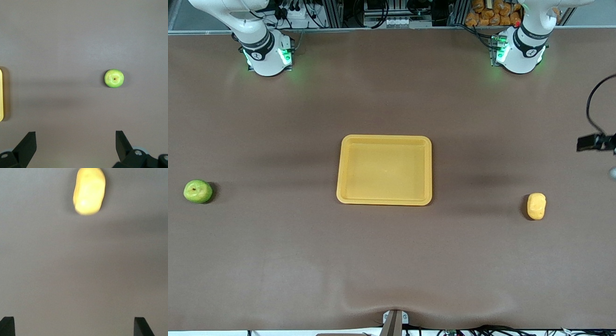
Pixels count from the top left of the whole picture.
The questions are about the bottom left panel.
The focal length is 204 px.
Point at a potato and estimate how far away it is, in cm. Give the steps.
Position in the image: (89, 189)
Opposite edges: (75, 187), (104, 193)
Apparent size = sqrt((104 - 75)^2 + (193 - 187)^2) = 30 px
True size: about 5.7 cm
Depth = focal length * true size / apparent size = 204 * 5.7 / 30 = 38.8 cm
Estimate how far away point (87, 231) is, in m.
0.451
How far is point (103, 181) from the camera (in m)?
0.364
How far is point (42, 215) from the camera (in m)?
0.438
